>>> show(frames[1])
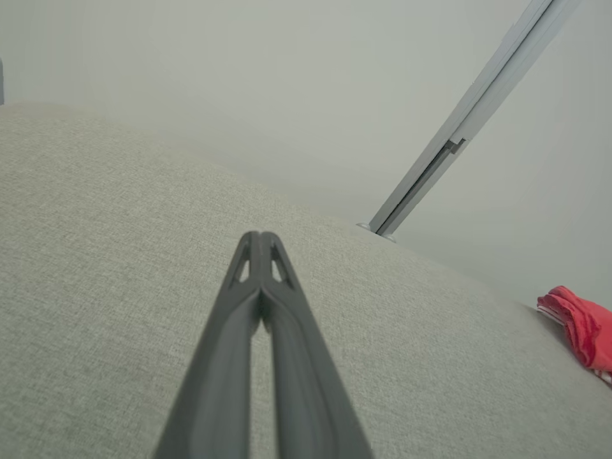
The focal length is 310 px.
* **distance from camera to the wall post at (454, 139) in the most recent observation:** 68.7 cm
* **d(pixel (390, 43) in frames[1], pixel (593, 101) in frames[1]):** 40.5 cm
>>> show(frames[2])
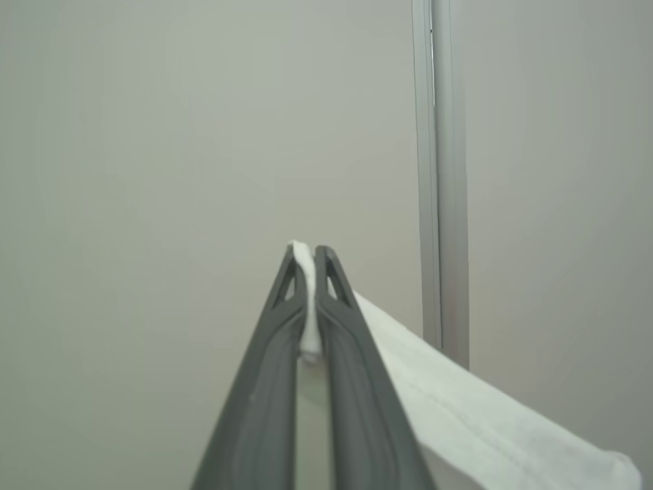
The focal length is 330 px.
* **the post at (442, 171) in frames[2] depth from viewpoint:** 47.1 cm
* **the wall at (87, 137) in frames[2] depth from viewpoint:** 37.2 cm
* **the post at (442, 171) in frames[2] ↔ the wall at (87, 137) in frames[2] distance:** 45.4 cm
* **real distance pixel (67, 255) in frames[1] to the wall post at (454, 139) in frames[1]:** 71.2 cm
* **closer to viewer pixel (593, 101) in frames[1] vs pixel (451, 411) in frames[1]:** Pixel (451, 411) in frames[1]
